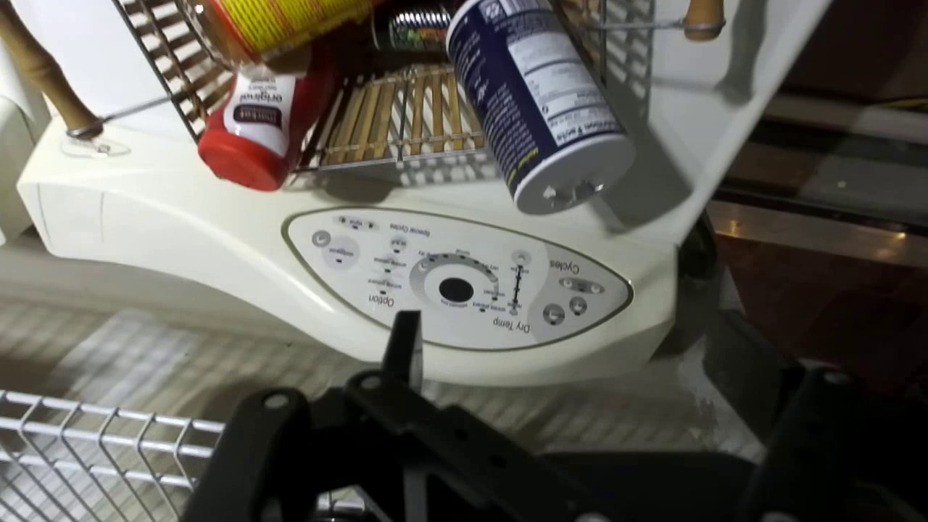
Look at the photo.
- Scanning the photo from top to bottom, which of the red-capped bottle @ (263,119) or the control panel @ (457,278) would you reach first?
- the red-capped bottle
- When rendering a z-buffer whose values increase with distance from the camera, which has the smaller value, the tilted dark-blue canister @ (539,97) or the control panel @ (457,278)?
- the tilted dark-blue canister
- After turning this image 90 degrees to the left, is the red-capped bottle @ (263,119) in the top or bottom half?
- bottom
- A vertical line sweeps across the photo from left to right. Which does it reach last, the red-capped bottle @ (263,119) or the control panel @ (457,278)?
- the control panel
